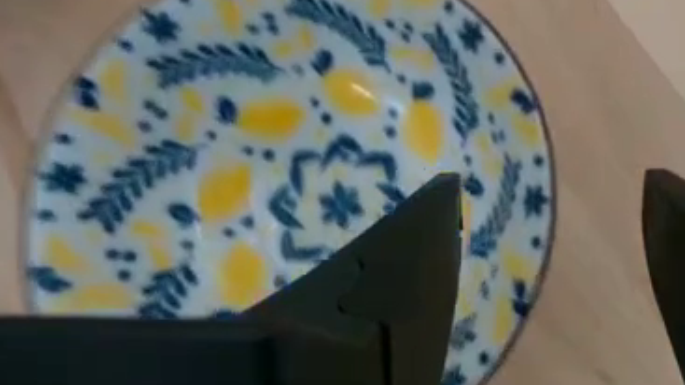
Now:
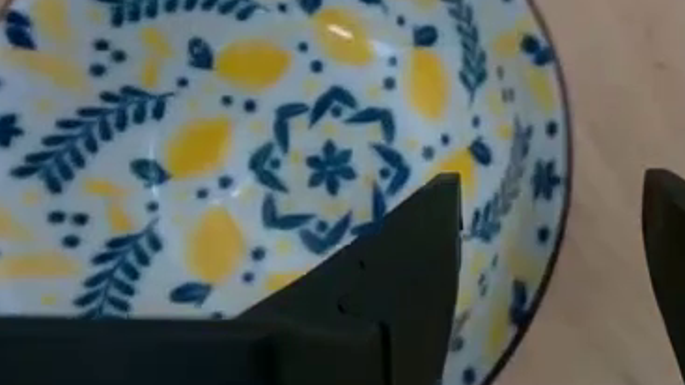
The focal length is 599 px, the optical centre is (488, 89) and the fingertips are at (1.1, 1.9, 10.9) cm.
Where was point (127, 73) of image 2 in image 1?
[168, 129]
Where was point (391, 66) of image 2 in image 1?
[391, 116]
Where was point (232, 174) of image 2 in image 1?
[254, 214]
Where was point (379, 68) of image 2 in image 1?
[381, 118]
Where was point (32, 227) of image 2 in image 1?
[94, 262]
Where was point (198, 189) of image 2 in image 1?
[226, 228]
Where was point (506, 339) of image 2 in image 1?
[513, 329]
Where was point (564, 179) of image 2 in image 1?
[550, 199]
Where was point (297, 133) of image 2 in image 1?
[310, 176]
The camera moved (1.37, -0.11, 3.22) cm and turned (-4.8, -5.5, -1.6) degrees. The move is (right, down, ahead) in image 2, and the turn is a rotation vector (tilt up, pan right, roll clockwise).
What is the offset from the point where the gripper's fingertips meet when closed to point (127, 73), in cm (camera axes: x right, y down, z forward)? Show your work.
Same point in image 1: (168, 129)
Lens distortion: small
With the camera's turn undone = (168, 129) rotated by (4.8, 5.5, 1.6) degrees = (239, 70)
Disparity in x = 239 − 127 = 112 px
Pixels from centre = 239 − 488 = -249 px
Depth = (focal length × move right − pixels from centre × move ahead) ÷ disparity = (599 × 1.37 − (-249) × 3.22) ÷ 112 = (820.63 − (-801.78)) ÷ 112 = 1622.41 ÷ 112 = 14.5 cm
Right of the camera = (x − centre x) × depth ÷ focal length = (127 − 488) × 14.5 ÷ 599 = -8.7 cm
Down from the camera = (y − centre y) × depth ÷ focal length = (73 − 89) × 14.5 ÷ 599 = -0.4 cm
Offset = (right, down, depth) − fingertips = (-8.7, -0.4, 14.5) − (1.1, 1.9, 10.9) = (-9.8, -2.3, 3.6) cm
If I closed now, would that point be between the fingertips? no
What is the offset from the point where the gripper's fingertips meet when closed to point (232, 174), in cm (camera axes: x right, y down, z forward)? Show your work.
Same point in image 1: (254, 214)
Lens distortion: small
With the camera's turn undone = (254, 214) rotated by (4.8, 5.5, 1.6) degrees = (318, 154)
Disparity in x = 318 − 232 = 86 px
Pixels from centre = 318 − 488 = -170 px
Depth = (focal length × move right − pixels from centre × move ahead) ÷ disparity = (599 × 1.37 − (-170) × 3.22) ÷ 86 = (820.63 − (-547.4)) ÷ 86 = 1368.03 ÷ 86 = 15.9 cm
Right of the camera = (x − centre x) × depth ÷ focal length = (232 − 488) × 15.9 ÷ 599 = -6.8 cm
Down from the camera = (y − centre y) × depth ÷ focal length = (174 − 89) × 15.9 ÷ 599 = 2.3 cm
Offset = (right, down, depth) − fingertips = (-6.8, 2.3, 15.9) − (1.1, 1.9, 10.9) = (-7.9, 0.4, 5.0) cm
If I closed now, would that point be between the fingertips? no
